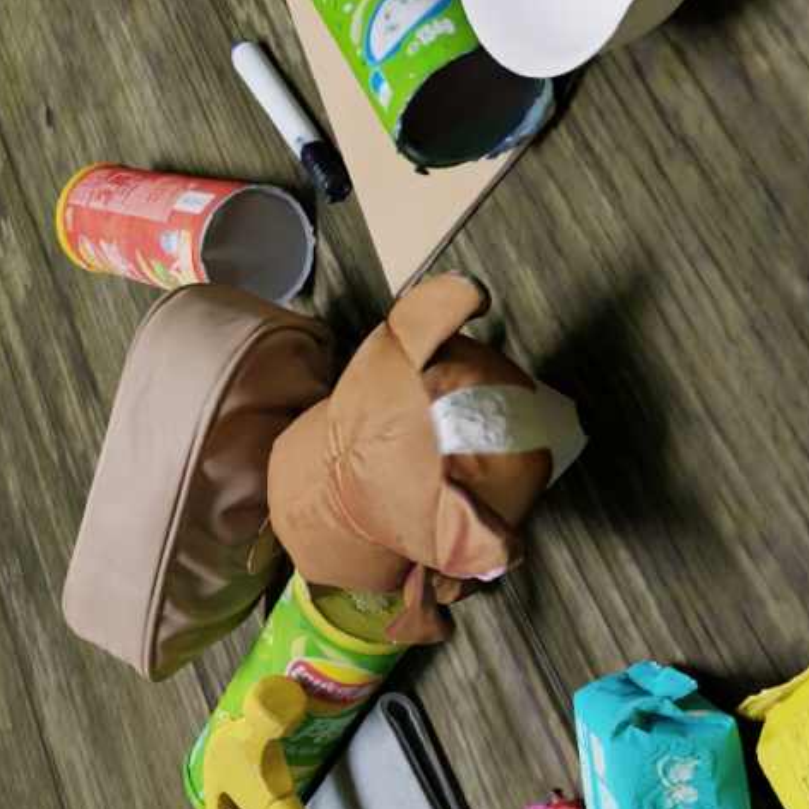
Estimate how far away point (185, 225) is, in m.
0.889
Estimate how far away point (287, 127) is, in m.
0.836
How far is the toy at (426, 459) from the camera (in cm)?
66.6
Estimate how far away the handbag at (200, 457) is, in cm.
81.0
